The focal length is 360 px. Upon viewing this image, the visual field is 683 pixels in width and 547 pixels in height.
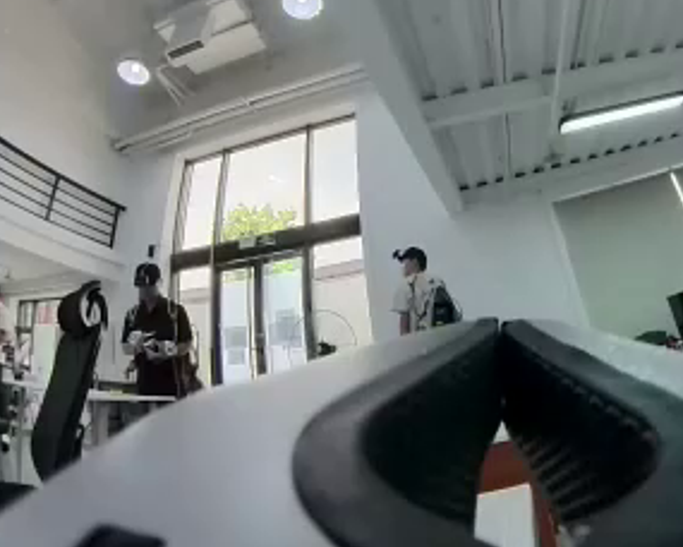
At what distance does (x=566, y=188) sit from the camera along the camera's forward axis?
3870mm

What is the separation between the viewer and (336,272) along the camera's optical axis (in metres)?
5.588

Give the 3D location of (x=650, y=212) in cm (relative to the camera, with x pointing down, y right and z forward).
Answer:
(-52.2, 378.5, 340.1)

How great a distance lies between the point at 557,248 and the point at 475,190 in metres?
1.308

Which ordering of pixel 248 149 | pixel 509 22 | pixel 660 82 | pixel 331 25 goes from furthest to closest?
pixel 248 149
pixel 331 25
pixel 660 82
pixel 509 22

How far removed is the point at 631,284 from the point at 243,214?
5.998 metres

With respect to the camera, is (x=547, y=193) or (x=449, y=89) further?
(x=547, y=193)

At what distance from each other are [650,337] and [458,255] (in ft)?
8.156

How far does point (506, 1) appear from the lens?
1.596m

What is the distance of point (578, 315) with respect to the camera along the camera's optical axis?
12.042 ft

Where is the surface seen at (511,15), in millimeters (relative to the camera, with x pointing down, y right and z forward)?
(-1612, 970, 1704)

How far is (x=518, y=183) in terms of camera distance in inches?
163.64

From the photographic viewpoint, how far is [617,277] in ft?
11.666

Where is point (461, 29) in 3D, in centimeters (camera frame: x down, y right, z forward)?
(-154.9, 66.9, 188.7)

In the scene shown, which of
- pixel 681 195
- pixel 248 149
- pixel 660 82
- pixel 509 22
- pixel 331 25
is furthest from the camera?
pixel 248 149

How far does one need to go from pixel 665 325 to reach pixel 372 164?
176.87 inches

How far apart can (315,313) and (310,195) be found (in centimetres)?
180.4

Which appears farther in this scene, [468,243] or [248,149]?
[248,149]

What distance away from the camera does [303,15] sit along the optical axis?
4.399 metres

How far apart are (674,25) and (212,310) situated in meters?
7.115

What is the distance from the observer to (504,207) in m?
4.229

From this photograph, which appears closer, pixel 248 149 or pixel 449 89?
pixel 449 89

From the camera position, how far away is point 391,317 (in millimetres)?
4668
